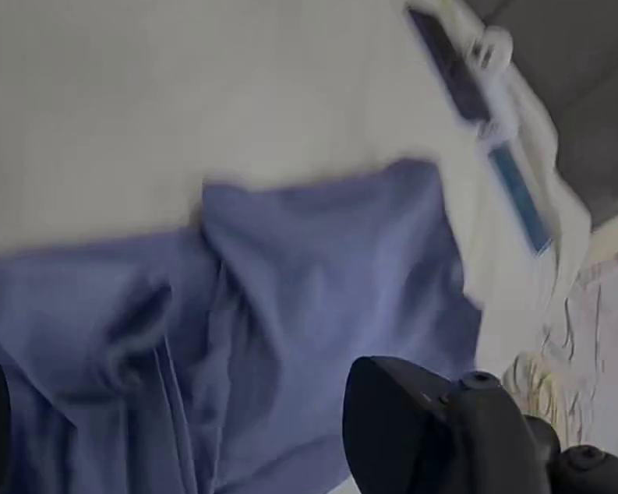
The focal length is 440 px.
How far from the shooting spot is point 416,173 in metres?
0.300

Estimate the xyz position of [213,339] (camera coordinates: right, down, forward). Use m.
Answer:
(-0.040, 0.042, 0.193)

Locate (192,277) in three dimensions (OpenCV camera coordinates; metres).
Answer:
(-0.053, 0.015, 0.198)

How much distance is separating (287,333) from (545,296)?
15.24 inches

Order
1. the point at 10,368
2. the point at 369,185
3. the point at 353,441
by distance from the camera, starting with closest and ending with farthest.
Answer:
the point at 353,441 < the point at 10,368 < the point at 369,185

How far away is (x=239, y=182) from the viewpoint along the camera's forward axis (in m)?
0.245

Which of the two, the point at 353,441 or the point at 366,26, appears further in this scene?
the point at 366,26

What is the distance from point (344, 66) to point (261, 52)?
88 millimetres

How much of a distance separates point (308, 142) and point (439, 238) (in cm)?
10.7

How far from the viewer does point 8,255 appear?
0.498 ft

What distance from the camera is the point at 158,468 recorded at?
0.162 meters

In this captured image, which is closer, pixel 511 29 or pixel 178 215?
pixel 178 215

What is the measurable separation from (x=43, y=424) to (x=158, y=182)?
128 mm

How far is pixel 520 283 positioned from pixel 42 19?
1.534ft

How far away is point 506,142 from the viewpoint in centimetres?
51.8

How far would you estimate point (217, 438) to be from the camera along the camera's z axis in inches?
7.13

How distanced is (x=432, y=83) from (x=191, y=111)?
31.4cm

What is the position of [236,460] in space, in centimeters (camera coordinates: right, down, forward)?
(-2.7, 9.8, 18.9)

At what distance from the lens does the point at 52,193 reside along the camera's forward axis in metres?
0.172

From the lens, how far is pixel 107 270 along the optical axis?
171mm

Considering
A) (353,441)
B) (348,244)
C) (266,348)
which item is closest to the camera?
(353,441)

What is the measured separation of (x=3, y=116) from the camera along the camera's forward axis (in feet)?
0.531

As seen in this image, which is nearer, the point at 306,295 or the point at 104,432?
the point at 104,432
